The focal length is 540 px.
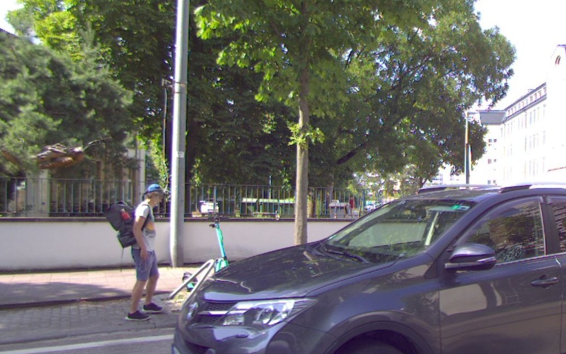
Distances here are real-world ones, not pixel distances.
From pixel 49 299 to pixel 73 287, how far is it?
2.04ft

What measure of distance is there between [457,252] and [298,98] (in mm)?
5916

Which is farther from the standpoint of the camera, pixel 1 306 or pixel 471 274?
pixel 1 306

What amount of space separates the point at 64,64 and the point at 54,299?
1033 centimetres

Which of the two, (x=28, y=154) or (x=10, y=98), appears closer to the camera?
(x=28, y=154)

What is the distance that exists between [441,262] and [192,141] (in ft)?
70.0

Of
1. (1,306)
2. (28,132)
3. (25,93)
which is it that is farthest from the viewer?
(25,93)

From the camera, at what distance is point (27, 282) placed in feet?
31.7

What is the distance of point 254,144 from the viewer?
2164 cm

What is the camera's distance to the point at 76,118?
16.9 metres

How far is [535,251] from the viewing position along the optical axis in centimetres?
379

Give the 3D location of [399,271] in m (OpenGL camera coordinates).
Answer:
(0.70, -0.54, -3.16)

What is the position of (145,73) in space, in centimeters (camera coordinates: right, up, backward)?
(-516, 381, -2235)

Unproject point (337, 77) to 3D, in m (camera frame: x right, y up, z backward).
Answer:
(0.97, 1.67, -9.52)

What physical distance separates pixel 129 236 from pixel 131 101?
41.0 ft

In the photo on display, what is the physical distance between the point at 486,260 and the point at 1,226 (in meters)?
10.3

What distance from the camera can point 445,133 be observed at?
70.8ft

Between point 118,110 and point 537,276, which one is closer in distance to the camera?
point 537,276

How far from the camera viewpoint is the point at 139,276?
763 cm

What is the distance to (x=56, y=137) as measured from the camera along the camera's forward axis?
1504 cm

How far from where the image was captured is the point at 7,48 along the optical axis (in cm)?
1629

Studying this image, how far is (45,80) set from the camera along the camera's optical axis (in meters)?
16.5

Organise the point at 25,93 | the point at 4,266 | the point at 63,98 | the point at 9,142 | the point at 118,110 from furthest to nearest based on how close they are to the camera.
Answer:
the point at 118,110 → the point at 63,98 → the point at 25,93 → the point at 9,142 → the point at 4,266
